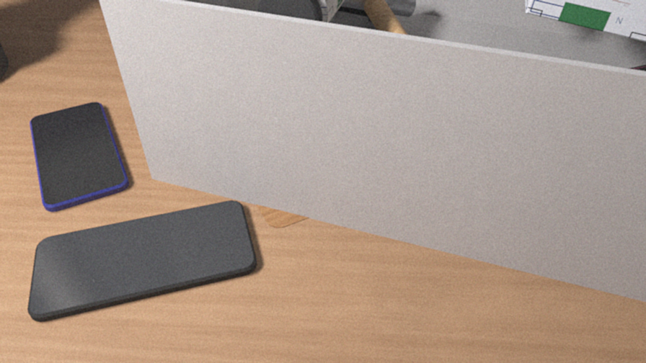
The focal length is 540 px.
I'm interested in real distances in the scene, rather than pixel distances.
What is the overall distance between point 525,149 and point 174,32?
0.787 feet

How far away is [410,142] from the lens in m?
0.355

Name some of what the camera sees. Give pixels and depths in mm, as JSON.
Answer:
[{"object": "phone", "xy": [139, 259], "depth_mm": 397}]

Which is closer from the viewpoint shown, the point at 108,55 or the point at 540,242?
the point at 540,242

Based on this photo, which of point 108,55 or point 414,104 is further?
point 108,55

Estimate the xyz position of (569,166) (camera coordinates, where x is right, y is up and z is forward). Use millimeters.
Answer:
(150, 9, 327)

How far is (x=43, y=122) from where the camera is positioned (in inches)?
20.66

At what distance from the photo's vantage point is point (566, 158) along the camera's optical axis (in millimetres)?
324

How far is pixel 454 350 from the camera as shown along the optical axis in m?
0.350

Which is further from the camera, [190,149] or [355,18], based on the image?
[355,18]

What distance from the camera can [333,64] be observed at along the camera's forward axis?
33.6 centimetres

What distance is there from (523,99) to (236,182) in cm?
23.3

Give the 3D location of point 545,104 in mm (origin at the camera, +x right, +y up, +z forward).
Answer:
(127, 44, 306)

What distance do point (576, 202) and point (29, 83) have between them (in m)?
0.559

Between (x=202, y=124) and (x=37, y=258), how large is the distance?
0.157 meters

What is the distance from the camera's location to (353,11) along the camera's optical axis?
0.686 meters

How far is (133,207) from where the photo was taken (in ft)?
1.473

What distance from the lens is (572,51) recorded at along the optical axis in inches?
24.92
